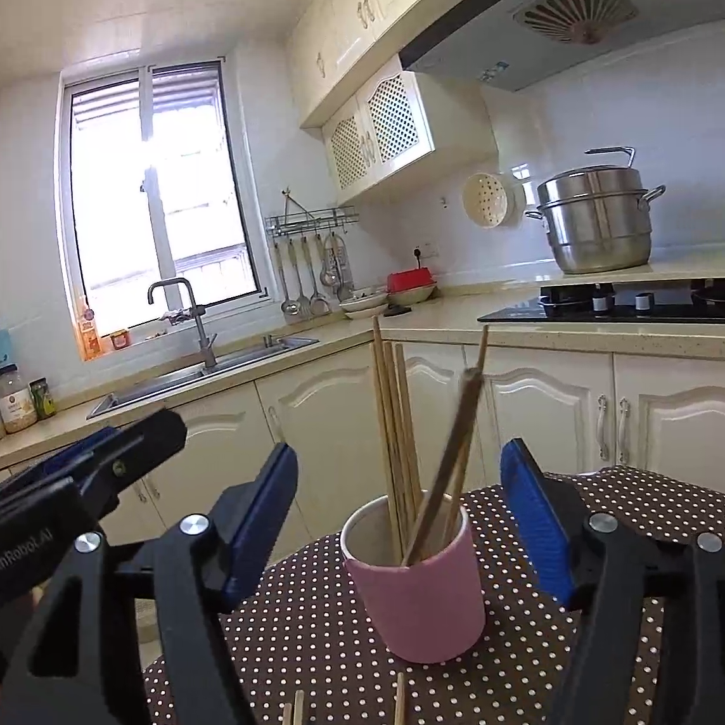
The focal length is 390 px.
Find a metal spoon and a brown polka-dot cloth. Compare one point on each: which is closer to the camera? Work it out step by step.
Metal spoon: pixel (303, 303), depth: about 167.3 cm
Brown polka-dot cloth: pixel (303, 632), depth: about 25.1 cm
Comparison: 25.1 < 167.3
Closer to the camera: brown polka-dot cloth
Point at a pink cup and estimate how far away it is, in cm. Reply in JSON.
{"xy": [427, 609], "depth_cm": 19.4}
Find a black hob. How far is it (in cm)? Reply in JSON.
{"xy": [656, 300], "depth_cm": 66.2}
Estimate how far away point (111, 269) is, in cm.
130.0
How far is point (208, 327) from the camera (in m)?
1.474
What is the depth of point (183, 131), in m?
1.421
